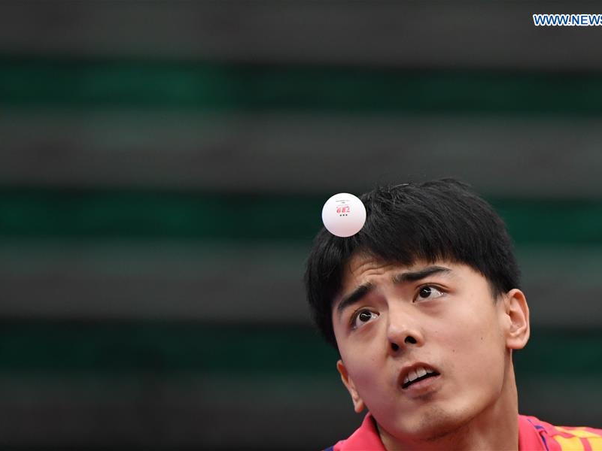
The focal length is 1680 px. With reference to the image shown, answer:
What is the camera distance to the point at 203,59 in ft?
63.6

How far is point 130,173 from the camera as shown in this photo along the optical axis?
19.0m

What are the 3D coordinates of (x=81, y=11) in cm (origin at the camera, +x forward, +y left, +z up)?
(1902, 249, 243)

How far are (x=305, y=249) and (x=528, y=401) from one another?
3.07 metres

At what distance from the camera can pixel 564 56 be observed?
63.0ft

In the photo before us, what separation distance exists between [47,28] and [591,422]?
757cm

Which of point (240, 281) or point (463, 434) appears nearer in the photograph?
point (463, 434)

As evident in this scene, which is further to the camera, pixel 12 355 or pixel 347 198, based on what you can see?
pixel 12 355

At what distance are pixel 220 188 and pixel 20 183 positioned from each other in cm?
229

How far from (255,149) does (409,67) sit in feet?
6.56

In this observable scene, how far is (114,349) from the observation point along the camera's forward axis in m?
18.9

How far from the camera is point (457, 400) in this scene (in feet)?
19.7

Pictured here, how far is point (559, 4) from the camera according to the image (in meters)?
14.7

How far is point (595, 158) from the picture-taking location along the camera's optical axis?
19070 millimetres

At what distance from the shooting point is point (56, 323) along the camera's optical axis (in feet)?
62.9

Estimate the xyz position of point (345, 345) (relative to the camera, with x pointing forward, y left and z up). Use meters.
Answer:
(6.35, -0.17, -0.46)

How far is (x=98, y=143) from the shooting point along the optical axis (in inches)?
751

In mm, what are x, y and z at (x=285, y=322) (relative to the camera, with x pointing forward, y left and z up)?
(18908, 174, -1091)

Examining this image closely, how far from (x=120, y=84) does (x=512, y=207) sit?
15.5ft

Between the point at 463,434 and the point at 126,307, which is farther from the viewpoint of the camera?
the point at 126,307

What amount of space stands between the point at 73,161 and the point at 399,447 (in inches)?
518
